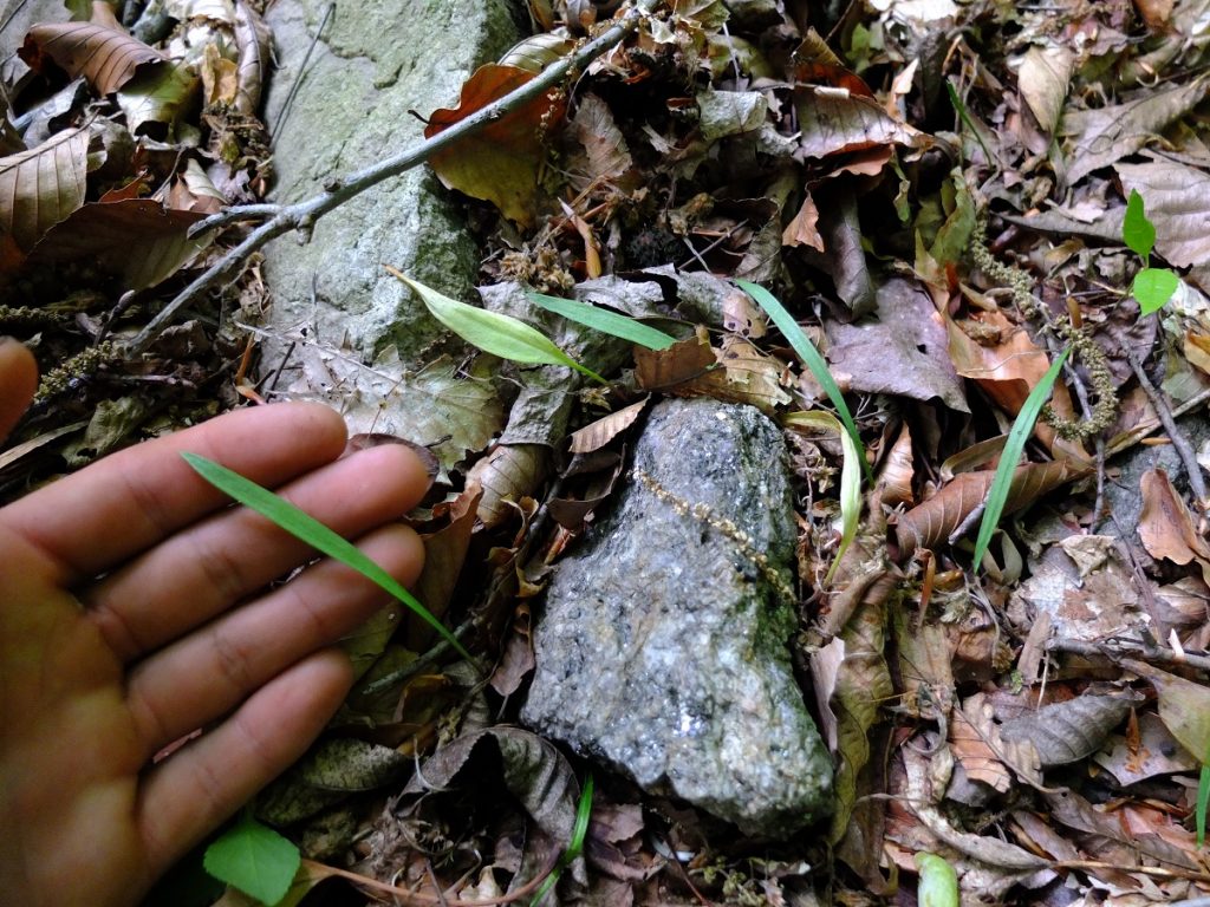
How much more remote from the camera is the dry brown leaf near (x=973, y=496) than the green leafy shoot near (x=313, y=535) (cm)?
The dry brown leaf near (x=973, y=496) is 3.6 cm farther back.
How much more remote from the camera is the thin twig near (x=379, y=174) than the gray rock near (x=689, y=627) (cm)?
The thin twig near (x=379, y=174) is 4.1 cm farther back.
Can you measure the thin twig near (x=379, y=174) to the green seedling near (x=1013, y=456) (cm)?
About 19.2 cm, straight-line.
20 cm: is the wet leaf near (x=493, y=331) farther than that from the camera?
yes
Need to know the nearer one: the spot at pixel (x=577, y=18) or the spot at pixel (x=190, y=659).
It's the spot at pixel (x=190, y=659).
